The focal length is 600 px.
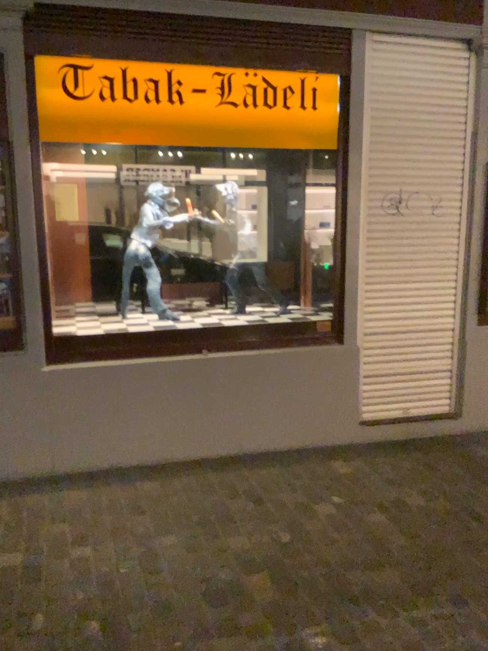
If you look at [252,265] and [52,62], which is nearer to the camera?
[52,62]

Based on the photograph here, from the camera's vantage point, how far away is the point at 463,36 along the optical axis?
376 centimetres

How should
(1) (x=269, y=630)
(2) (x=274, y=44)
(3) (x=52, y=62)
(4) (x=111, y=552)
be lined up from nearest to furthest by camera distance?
(1) (x=269, y=630) < (4) (x=111, y=552) < (3) (x=52, y=62) < (2) (x=274, y=44)

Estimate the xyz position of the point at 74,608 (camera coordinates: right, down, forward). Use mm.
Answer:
(-653, 1093, 2327)

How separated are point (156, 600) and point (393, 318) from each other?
2.40m

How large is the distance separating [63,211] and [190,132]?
863 millimetres

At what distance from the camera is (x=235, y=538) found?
284cm

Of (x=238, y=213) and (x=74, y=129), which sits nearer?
(x=74, y=129)

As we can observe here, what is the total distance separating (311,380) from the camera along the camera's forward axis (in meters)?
3.88

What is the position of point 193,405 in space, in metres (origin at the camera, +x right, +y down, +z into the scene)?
(-0.31, 0.49, 3.66)

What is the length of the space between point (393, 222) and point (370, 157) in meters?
0.44

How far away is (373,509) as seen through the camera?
123 inches

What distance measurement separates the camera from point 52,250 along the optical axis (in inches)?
134

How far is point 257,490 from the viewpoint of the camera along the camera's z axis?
130 inches

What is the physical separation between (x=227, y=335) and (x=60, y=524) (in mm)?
1477

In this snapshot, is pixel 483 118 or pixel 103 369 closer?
pixel 103 369

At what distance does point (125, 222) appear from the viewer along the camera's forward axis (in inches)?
139

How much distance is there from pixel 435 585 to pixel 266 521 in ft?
2.78

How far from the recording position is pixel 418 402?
4189mm

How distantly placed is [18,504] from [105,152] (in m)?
1.99

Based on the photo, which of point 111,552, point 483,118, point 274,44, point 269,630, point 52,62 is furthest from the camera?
point 483,118

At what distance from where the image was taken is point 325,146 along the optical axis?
3.75 metres

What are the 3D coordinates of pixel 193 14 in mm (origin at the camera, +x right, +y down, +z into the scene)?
(-279, -1709, 3283)
